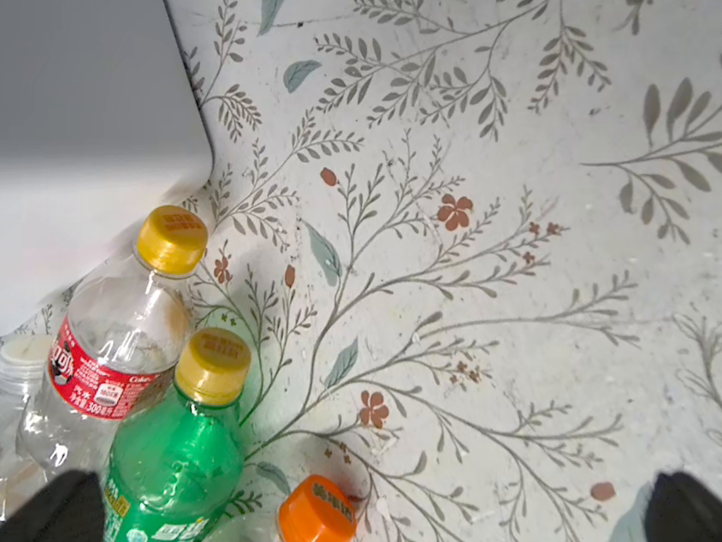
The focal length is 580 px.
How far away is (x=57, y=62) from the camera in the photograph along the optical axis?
9.49 inches

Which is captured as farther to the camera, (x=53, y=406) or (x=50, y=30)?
(x=53, y=406)

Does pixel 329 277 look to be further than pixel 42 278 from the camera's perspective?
No

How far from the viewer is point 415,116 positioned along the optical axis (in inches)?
8.98

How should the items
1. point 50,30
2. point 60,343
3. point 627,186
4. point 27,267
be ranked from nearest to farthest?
1. point 627,186
2. point 50,30
3. point 60,343
4. point 27,267

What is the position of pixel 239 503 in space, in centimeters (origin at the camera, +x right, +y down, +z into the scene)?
(-6.3, 10.9, 32.3)

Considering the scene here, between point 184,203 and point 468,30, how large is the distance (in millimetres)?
183

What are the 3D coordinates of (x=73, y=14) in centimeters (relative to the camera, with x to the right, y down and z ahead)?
(-13.2, -11.1, 25.4)

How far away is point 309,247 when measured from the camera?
27.1cm

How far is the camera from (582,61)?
0.187 metres

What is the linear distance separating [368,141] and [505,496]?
14.0 cm

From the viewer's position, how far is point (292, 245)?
277mm

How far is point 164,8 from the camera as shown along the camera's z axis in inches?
11.91

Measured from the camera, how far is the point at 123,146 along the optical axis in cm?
25.6

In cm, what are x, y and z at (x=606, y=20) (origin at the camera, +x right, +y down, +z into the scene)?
(8.2, -7.9, 18.0)

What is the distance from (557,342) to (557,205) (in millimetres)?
46

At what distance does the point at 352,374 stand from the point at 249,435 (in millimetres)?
77

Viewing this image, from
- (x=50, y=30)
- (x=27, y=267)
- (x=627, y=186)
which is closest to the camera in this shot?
(x=627, y=186)

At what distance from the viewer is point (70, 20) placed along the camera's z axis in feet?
0.826

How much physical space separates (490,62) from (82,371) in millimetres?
226

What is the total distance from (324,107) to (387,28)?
45 mm

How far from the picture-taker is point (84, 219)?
279 millimetres
